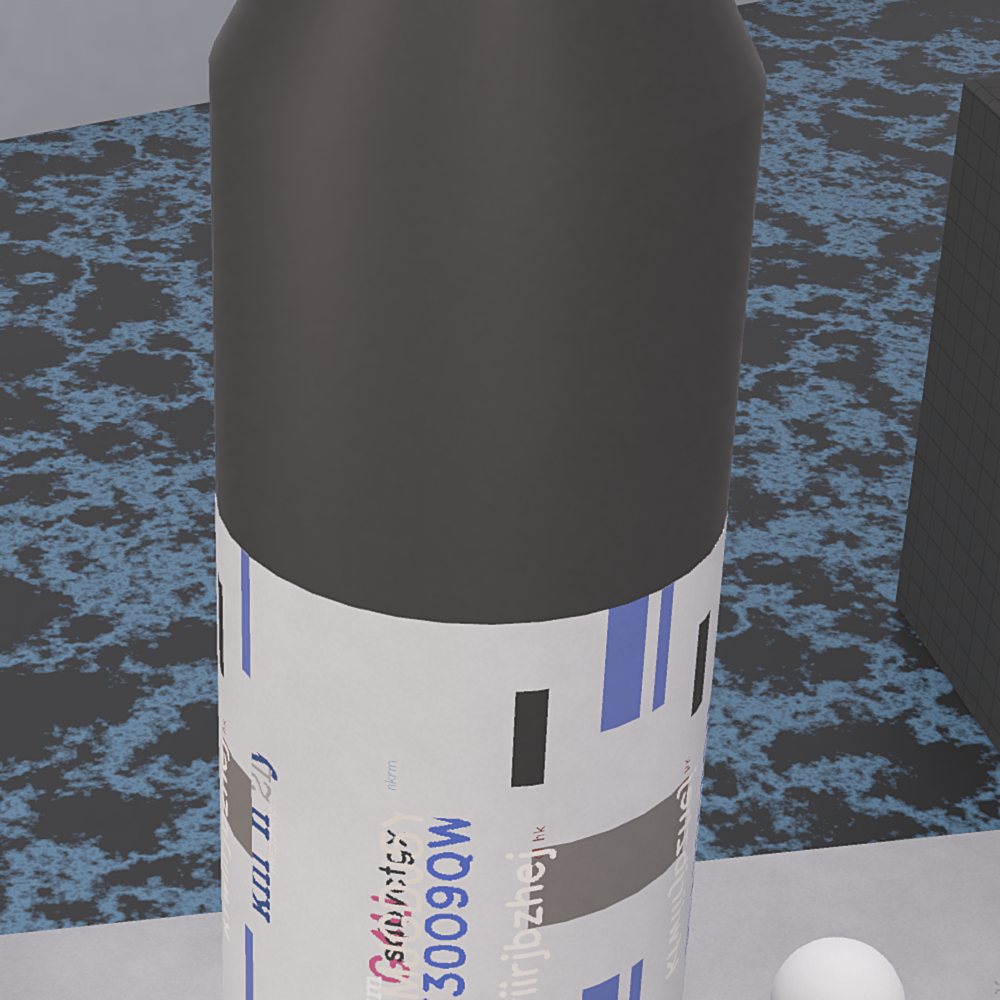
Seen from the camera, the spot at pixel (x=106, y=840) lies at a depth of 1.94 m.
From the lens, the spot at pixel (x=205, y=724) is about 2.08 m away.
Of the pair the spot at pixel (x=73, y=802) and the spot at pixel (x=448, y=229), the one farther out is the spot at pixel (x=73, y=802).
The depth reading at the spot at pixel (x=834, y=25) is 3.74 m.
